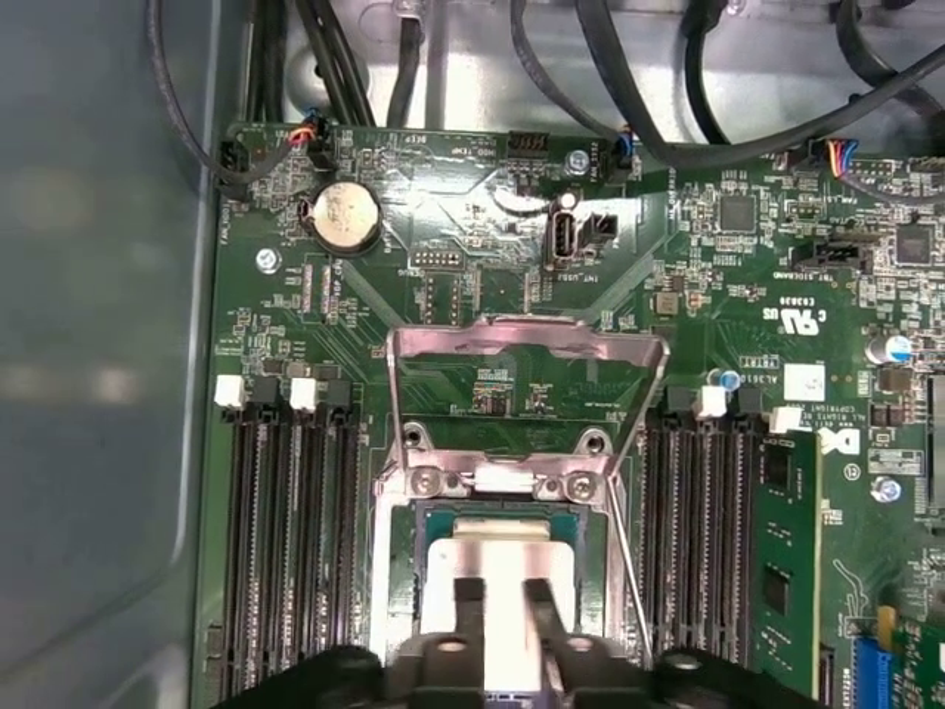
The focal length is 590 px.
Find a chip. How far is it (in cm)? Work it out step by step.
Pixel: (913, 237)
Opposite edges: (913, 225), (913, 263)
Size in the image = 263 - 225 = 38 px
Physical size: about 1.2 cm
Depth = focal length * physical size / size in the image = 590 * 1.2 / 38 = 18.6 cm
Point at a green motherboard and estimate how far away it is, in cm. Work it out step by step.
Pixel: (451, 310)
Opposite edges: (569, 616), (571, 137)
Size in the image = sqrt((571 - 569)^2 + (616 - 137)^2) = 479 px
Physical size: about 14.5 cm
Depth = focal length * physical size / size in the image = 590 * 14.5 / 479 = 17.9 cm
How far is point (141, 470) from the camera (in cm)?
14.7
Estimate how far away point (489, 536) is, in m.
0.17
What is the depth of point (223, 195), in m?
0.18
